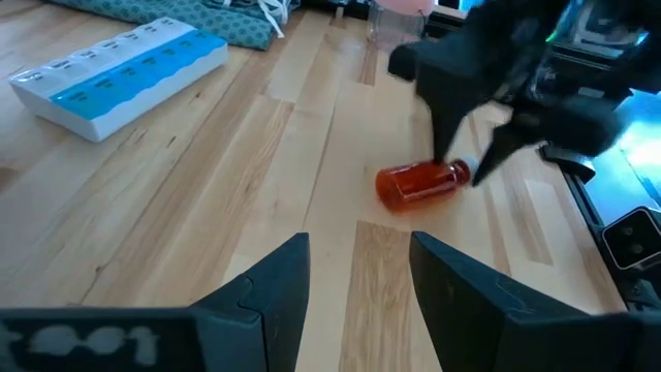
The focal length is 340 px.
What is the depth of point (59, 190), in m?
0.254
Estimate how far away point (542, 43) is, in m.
0.240
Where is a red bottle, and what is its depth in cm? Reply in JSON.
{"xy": [422, 183], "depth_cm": 29.8}
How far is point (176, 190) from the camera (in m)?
0.275
